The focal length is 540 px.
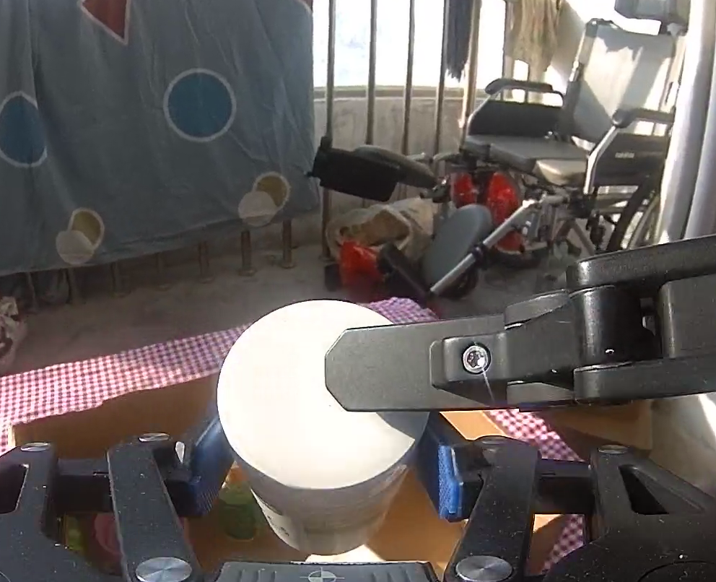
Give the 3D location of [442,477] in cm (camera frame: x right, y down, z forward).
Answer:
(1.6, 3.5, 9.8)

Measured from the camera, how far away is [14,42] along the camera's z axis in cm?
105.6

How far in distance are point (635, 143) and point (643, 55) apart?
0.384 meters

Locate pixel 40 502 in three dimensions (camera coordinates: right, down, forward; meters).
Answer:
(-0.049, 0.033, 0.069)

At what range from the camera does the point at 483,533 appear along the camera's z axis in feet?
0.234

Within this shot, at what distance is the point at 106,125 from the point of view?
1.272 meters

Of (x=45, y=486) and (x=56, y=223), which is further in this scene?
(x=56, y=223)

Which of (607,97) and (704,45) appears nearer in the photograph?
(704,45)

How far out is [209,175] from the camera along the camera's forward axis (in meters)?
1.467

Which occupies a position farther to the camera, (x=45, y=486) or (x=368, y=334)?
(x=368, y=334)

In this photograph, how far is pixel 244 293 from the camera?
1.590m

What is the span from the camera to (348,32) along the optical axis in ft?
4.928

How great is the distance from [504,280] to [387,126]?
621mm

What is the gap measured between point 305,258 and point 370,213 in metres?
0.282

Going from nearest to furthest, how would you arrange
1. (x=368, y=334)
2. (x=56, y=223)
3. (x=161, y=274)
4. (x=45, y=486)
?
(x=45, y=486)
(x=368, y=334)
(x=56, y=223)
(x=161, y=274)

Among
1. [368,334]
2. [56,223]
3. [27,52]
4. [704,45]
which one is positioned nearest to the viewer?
[368,334]

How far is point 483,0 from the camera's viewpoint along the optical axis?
1642mm

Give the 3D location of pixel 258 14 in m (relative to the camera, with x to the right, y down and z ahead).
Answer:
(-0.264, -0.757, 1.325)

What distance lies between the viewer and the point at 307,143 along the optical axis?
155.9 cm

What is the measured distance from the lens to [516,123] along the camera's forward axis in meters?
1.489

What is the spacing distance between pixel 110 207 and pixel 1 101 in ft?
1.422

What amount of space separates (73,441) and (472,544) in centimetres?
32.8

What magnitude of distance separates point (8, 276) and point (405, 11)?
1.443 m
